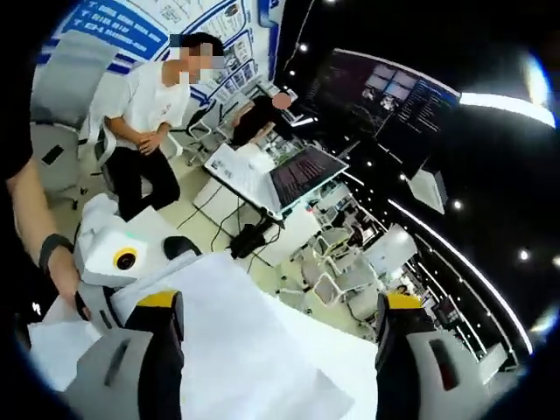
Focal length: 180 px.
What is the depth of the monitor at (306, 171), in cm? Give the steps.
Real size ≈ 21.9 cm
Endpoints: (277, 191), (330, 155)
Size in pixels = √((330 − 277)² + (191 − 155)²) = 64 px
Depth = focal length × real size ÷ size in pixels = 180 × 21.9 ÷ 64 = 61.6 cm
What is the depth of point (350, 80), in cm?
53.5
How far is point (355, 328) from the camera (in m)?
2.642
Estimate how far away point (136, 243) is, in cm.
13.4
